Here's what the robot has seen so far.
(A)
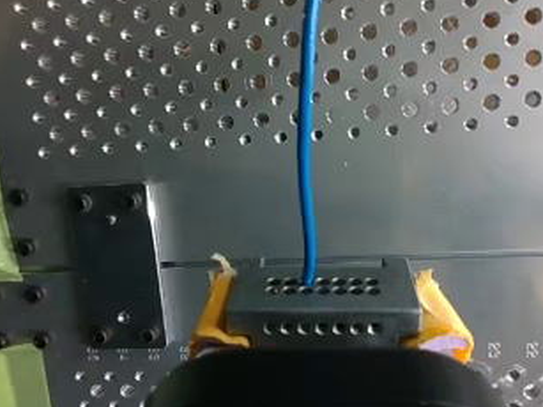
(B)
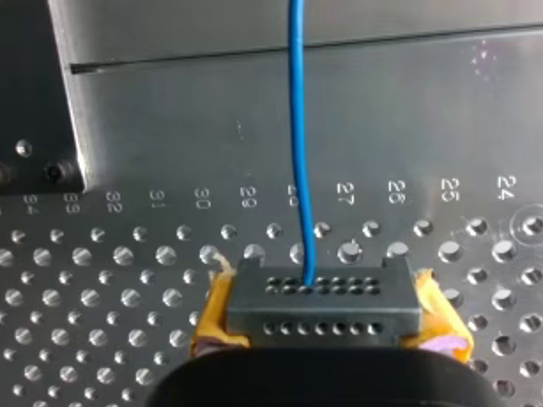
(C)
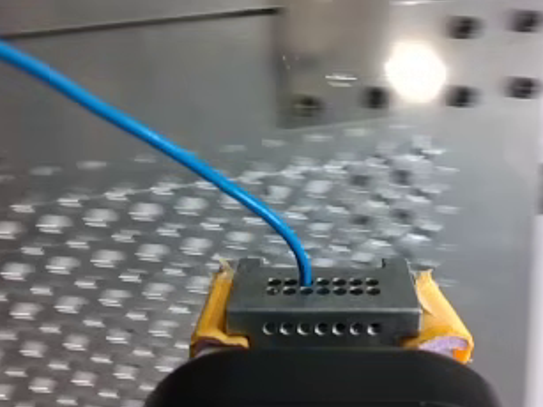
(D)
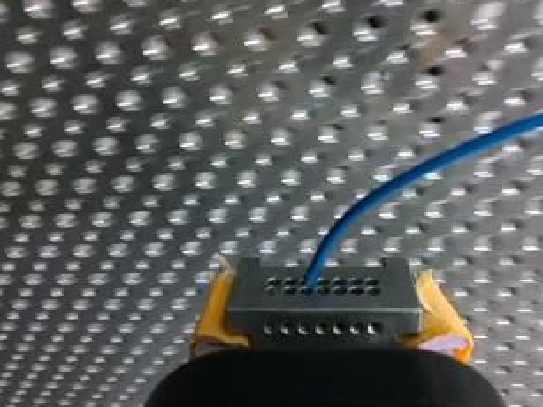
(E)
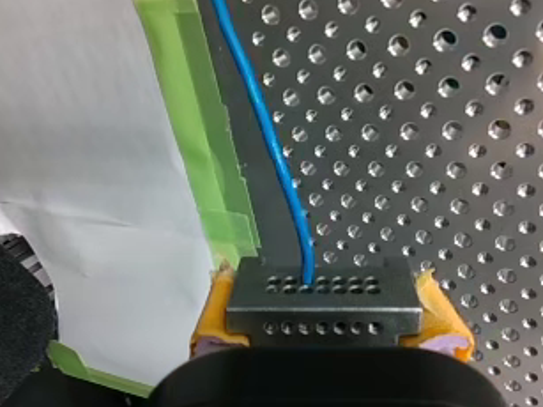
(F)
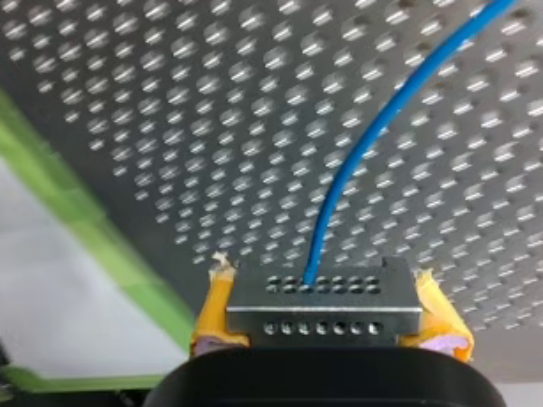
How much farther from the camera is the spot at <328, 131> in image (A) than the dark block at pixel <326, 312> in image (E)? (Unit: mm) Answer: 177 mm
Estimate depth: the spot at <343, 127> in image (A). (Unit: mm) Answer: 284 mm
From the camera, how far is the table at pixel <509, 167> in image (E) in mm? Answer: 235 mm
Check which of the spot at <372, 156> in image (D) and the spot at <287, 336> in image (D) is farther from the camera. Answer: the spot at <372, 156> in image (D)
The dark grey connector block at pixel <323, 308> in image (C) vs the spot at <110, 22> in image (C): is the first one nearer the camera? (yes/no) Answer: yes
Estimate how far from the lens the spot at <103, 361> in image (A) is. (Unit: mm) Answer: 338 mm
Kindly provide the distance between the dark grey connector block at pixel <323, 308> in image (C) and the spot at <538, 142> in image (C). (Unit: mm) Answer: 195 mm
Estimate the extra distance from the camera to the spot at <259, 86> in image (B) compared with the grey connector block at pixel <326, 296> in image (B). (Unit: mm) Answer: 95 mm
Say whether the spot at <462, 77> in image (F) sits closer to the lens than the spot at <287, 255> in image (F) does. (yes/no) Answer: yes
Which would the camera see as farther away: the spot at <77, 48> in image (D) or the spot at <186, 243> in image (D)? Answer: the spot at <186, 243> in image (D)
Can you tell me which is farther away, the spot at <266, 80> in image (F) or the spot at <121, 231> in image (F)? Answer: the spot at <121, 231> in image (F)
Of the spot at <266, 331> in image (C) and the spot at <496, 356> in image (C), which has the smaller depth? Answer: the spot at <266, 331> in image (C)
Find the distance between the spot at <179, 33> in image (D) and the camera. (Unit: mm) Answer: 201 mm
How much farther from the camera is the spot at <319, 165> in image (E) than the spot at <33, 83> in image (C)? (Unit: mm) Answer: 51 mm
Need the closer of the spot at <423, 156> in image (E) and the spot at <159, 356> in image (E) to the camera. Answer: the spot at <423, 156> in image (E)
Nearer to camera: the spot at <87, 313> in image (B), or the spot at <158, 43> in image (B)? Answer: the spot at <158, 43> in image (B)
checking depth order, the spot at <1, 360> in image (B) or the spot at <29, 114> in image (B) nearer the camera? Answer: the spot at <29, 114> in image (B)
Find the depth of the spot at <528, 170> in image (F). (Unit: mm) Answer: 245 mm
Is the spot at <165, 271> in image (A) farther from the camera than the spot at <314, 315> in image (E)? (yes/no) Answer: yes
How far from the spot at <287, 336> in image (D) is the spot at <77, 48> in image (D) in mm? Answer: 155 mm
